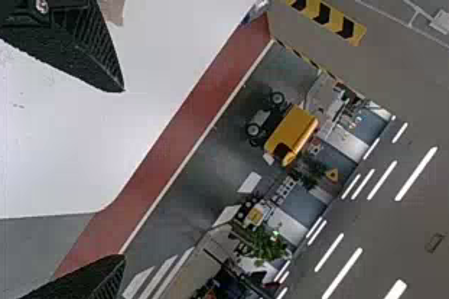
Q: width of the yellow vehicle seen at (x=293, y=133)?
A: Around 0.42 m.
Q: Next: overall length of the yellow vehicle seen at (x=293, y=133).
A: Around 0.72 m.
